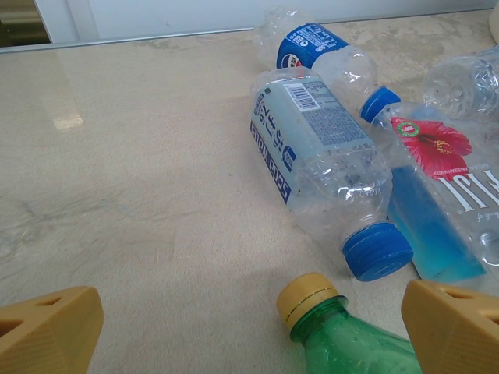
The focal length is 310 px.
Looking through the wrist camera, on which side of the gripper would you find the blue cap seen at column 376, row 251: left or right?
right
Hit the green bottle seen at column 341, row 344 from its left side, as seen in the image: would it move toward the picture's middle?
no
